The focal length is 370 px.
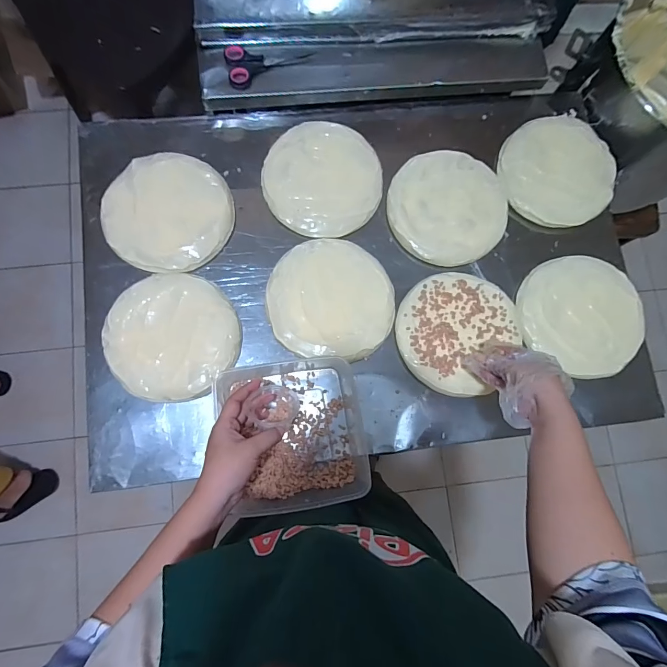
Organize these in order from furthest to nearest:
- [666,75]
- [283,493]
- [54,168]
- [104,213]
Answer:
[54,168] → [666,75] → [104,213] → [283,493]

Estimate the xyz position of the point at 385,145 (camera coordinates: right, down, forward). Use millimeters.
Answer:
(90, -327, 674)

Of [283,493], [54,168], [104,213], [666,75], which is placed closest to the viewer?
[283,493]

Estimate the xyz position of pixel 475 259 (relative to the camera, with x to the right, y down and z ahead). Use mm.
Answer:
(235, -122, 637)

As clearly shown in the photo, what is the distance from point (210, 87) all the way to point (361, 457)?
24.73 inches

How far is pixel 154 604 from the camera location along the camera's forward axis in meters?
0.240

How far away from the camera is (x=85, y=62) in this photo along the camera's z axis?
3.332 feet

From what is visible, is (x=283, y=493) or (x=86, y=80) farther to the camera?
(x=86, y=80)

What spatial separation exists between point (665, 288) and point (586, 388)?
1.167 m

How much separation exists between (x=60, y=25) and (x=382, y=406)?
48.99 inches

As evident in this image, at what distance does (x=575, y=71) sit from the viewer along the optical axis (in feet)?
2.566

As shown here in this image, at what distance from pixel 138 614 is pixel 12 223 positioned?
1558mm

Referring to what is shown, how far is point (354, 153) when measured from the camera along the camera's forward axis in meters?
0.648

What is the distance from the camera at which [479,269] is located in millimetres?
647

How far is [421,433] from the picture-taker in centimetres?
58.5

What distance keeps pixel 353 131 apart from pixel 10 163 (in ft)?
4.577

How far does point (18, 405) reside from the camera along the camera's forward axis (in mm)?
1195

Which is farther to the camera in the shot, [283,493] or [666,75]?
[666,75]

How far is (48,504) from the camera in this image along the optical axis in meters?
1.135

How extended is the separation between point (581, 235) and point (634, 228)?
17.89 inches

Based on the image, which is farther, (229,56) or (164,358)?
(229,56)

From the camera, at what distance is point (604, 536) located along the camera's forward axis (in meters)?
0.331

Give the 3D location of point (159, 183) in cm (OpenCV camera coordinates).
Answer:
(-27.2, -23.3, 58.5)
